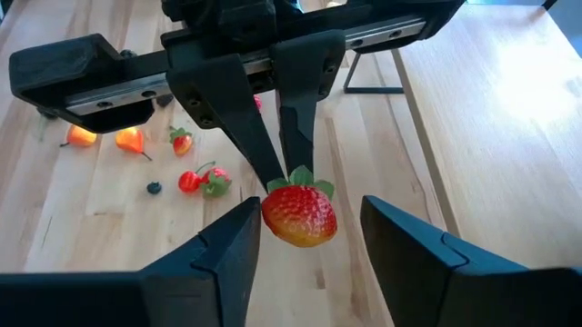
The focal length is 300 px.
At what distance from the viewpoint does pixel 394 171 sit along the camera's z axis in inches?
15.25

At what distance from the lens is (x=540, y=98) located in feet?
0.879

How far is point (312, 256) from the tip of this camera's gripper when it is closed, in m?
0.236

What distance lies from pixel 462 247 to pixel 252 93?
0.087 m

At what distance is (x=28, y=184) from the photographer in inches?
13.39

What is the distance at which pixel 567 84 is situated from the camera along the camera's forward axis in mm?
280

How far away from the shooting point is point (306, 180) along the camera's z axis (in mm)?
117

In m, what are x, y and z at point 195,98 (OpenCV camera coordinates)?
(-0.038, -0.027, 0.121)

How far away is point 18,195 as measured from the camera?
0.333 meters

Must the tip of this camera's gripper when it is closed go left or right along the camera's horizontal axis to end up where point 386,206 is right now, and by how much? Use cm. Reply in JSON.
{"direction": "right", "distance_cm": 2.2}

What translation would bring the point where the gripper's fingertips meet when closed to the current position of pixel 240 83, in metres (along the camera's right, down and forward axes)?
(-0.028, -0.049, 0.004)

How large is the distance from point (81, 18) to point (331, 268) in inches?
21.27

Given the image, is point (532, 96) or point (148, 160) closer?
point (532, 96)

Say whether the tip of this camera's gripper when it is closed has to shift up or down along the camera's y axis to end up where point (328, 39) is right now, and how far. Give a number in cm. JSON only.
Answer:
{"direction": "up", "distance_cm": 6.6}

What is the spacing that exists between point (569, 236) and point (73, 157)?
19.28 inches

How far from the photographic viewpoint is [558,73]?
286mm

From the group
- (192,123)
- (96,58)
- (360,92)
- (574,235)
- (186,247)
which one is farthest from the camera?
(360,92)

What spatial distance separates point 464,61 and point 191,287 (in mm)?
323

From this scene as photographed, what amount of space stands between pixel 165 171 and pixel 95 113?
0.225 meters

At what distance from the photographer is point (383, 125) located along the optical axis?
1.379 feet

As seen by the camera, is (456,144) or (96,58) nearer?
(96,58)

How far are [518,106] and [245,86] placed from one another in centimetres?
26.8

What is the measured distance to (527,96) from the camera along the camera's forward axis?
268mm

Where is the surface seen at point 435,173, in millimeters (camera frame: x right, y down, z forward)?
(114, 7, 227)

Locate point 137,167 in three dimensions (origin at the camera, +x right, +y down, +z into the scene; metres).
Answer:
(-0.183, 0.005, 0.360)

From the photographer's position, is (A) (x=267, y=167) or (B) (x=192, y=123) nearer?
(A) (x=267, y=167)

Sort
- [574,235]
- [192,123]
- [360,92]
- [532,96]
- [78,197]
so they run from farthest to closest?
[360,92], [192,123], [78,197], [532,96], [574,235]
